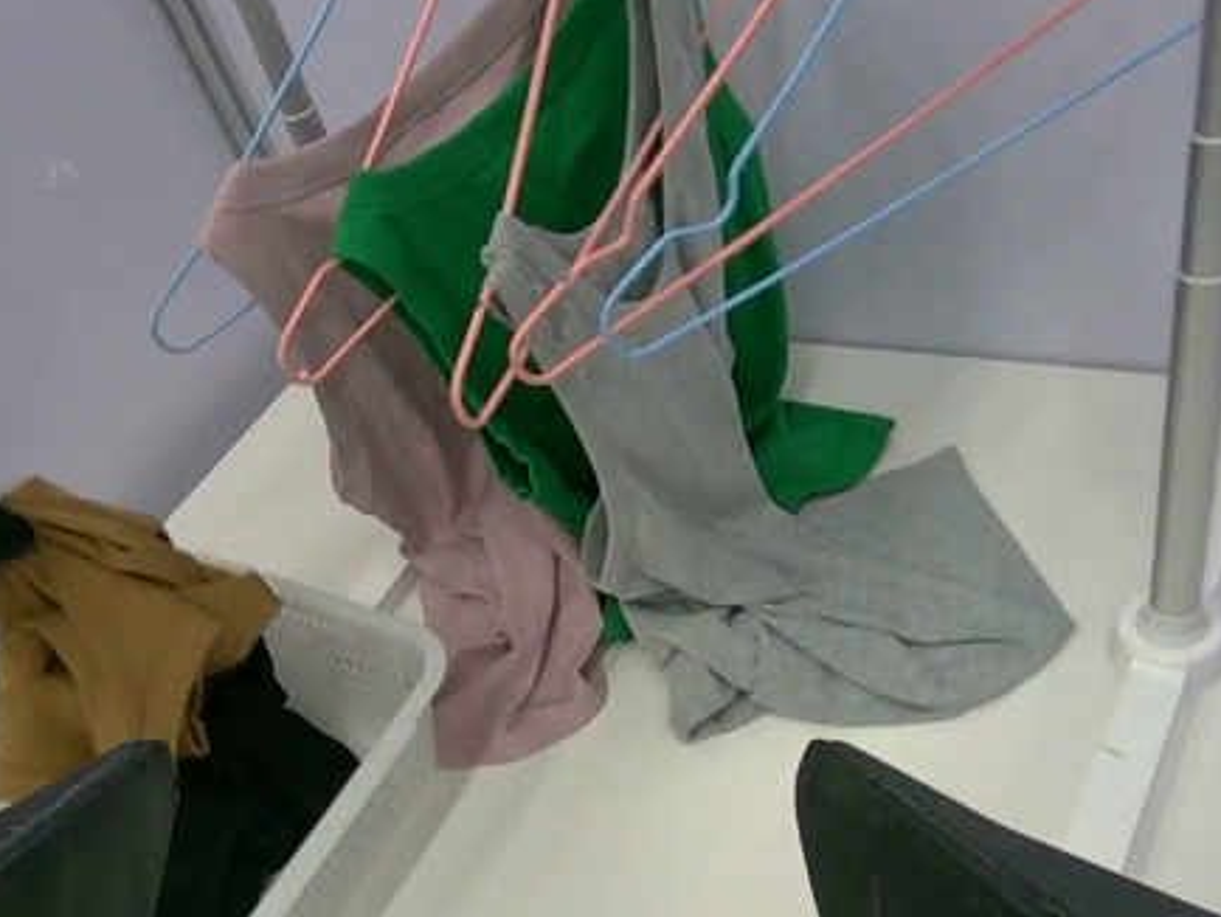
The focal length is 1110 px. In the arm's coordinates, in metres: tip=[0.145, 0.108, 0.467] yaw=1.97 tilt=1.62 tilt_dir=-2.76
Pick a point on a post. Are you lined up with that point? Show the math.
Post: pixel (1205, 203)
Going straight down, the gripper lands: below the picture
Gap right in the picture ≈ 0.240 m
Gap up in the picture ≈ 0.317 m
Picture right, in the arm's axes = (cos(yaw), sin(yaw)) = (cos(1.97), sin(1.97)) = (-0.389, 0.921)
Picture up, in the arm's axes = (-sin(yaw), cos(yaw)) = (-0.921, -0.389)
Move = gap right * picture right + gap up * picture up = 0.240 * (-0.389, 0.921) + 0.317 * (-0.921, -0.389) = (-0.385, 0.098) m
New position = tip + move = (0.145, 0.108) + (-0.385, 0.098) = (-0.240, 0.206) m
Length of the move = sqrt((-0.385)^2 + 0.098^2) = 0.397 m
Lined up (within 0.02 m)? 0.397 >= 0.02, so no
